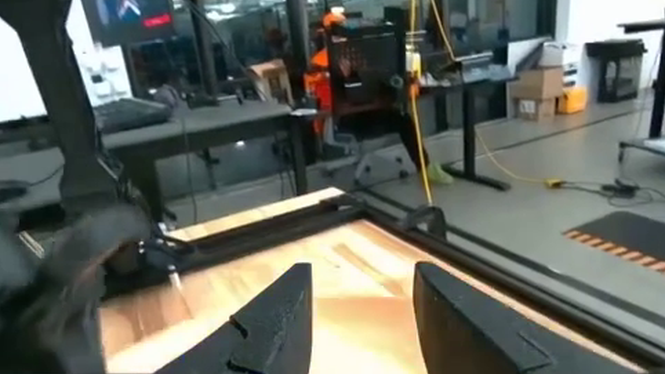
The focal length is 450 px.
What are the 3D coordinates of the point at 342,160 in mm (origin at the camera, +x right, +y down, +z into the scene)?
(85, -212, 3696)

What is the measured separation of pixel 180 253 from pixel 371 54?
1918 mm

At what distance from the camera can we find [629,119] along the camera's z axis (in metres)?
4.430

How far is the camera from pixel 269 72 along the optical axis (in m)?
2.573

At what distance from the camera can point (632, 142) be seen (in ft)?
10.889

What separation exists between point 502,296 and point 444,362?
0.447 meters

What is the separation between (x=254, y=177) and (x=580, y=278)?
2432 mm

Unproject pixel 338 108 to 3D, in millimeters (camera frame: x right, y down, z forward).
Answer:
(32, -406, 2348)

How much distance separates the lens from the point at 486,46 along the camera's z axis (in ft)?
15.805

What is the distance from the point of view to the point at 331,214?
2.406ft

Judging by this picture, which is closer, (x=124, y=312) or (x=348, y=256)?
(x=124, y=312)

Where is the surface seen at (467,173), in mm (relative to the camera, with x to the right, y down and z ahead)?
(996, -100, 3343)

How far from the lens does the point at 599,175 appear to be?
311.2cm

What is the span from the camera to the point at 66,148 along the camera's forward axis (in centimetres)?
51.9

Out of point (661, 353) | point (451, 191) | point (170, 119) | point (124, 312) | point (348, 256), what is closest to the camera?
point (661, 353)

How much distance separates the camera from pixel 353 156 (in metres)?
3.692

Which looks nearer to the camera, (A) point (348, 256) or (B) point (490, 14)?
(A) point (348, 256)

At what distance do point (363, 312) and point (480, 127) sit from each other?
465.2 cm

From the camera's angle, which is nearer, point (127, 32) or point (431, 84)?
point (127, 32)

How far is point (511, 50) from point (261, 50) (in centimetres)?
288.3

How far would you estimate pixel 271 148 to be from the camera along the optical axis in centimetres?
361.6

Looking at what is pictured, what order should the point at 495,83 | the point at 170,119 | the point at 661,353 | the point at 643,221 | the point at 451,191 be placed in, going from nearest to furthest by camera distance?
the point at 661,353, the point at 170,119, the point at 643,221, the point at 495,83, the point at 451,191

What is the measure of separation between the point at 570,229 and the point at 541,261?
16.44 inches
